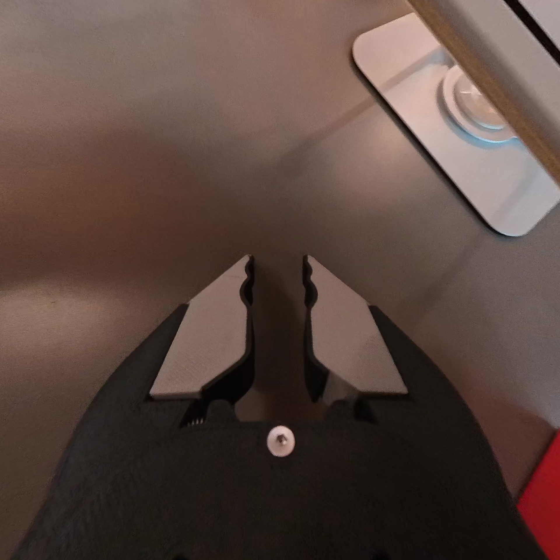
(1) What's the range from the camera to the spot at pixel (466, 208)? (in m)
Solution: Around 0.198 metres
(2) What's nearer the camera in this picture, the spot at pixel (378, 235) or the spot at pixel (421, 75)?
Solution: The spot at pixel (378, 235)
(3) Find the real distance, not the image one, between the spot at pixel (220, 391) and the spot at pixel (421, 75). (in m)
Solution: Around 0.303 metres
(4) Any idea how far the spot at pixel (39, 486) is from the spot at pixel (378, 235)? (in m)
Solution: Around 0.240 metres
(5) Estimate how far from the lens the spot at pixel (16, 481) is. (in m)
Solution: Around 0.112 metres
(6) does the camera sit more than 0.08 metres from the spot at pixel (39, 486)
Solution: Yes
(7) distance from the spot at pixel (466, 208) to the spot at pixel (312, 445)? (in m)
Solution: Around 0.231 metres
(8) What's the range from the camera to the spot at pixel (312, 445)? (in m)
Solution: Around 0.049 metres
